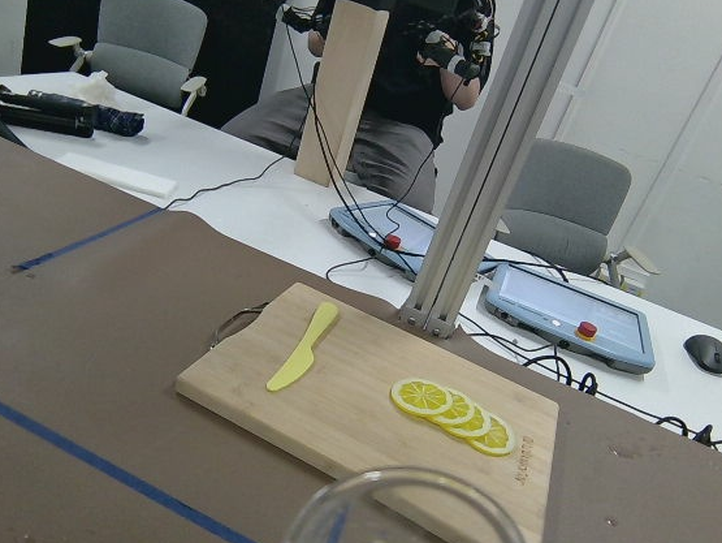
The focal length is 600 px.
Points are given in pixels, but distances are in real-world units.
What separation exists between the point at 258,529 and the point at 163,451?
9.9 centimetres

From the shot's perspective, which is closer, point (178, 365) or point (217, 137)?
point (178, 365)

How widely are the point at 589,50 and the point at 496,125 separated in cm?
193.3

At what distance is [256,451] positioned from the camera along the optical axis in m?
0.496

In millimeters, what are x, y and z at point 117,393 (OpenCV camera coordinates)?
(-207, 104, 507)

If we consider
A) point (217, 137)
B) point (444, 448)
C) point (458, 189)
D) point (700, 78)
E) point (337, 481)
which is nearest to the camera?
point (337, 481)

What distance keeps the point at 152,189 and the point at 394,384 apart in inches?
28.12

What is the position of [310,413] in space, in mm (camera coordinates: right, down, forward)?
(-45, 125, 528)

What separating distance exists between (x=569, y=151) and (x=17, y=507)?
195.1 centimetres

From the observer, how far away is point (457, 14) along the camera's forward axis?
3.951 feet

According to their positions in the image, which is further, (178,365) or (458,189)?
(458,189)

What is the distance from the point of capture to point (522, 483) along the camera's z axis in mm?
527

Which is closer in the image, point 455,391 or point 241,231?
point 455,391

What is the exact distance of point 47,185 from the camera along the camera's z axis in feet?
2.598

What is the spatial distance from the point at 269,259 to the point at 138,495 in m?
0.404

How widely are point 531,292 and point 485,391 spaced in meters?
0.531

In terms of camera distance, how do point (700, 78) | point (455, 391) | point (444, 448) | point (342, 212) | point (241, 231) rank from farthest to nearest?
1. point (700, 78)
2. point (342, 212)
3. point (241, 231)
4. point (455, 391)
5. point (444, 448)

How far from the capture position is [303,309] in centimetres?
67.1

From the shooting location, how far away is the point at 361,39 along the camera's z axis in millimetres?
1260

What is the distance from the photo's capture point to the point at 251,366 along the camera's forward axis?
1.833ft

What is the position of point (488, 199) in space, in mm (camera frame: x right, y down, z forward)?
(136, -77, 649)

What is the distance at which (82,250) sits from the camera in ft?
2.237

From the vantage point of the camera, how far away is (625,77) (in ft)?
7.488
